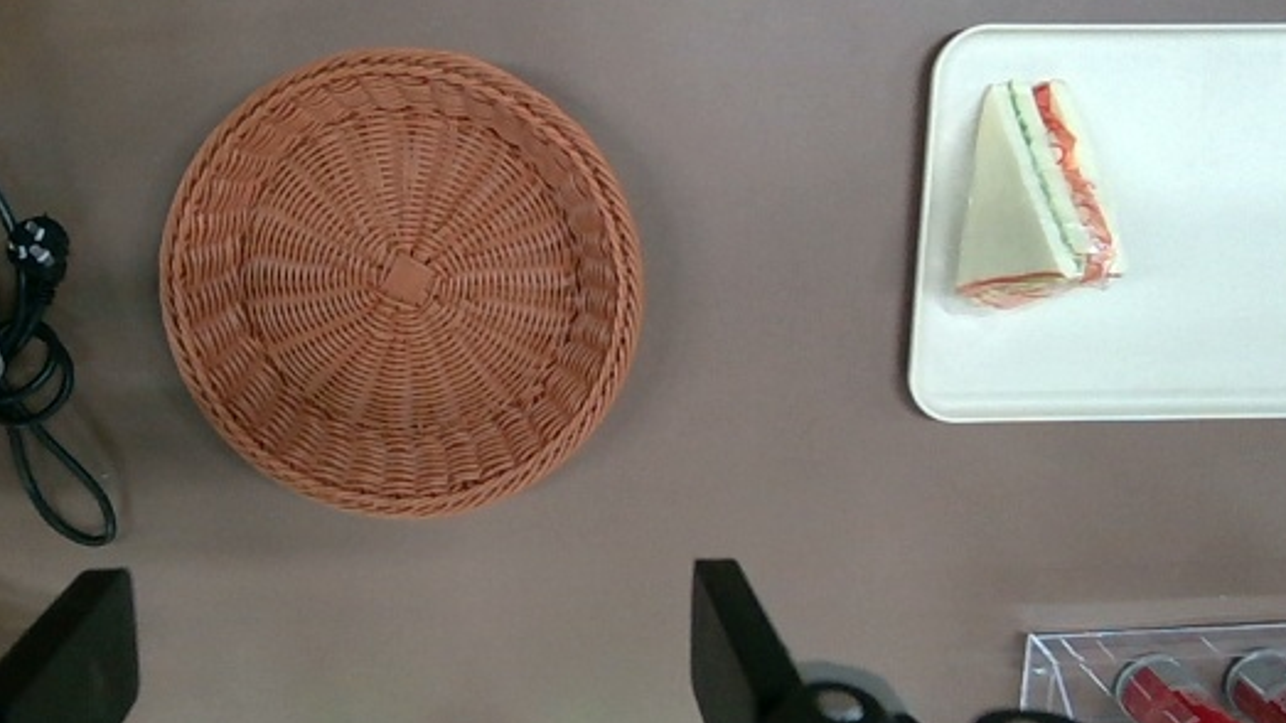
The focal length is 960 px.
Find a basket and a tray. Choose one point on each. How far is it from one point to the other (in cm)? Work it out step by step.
Basket: at (402, 254), depth ≈ 61.8 cm
Tray: at (1201, 114), depth ≈ 62.0 cm
Difference across the image ≈ 53.0 cm
Depth difference = 62.0 - 61.8 = 0.2 cm
Distance = sqrt(difference across the image^2 + depth difference^2) = sqrt(53.0^2 + 0.2^2) = 53.0 cm
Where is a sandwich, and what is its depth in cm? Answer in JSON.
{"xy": [1036, 225], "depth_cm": 55.6}
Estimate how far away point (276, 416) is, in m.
0.62
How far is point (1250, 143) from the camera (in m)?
0.62
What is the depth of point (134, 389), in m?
0.65
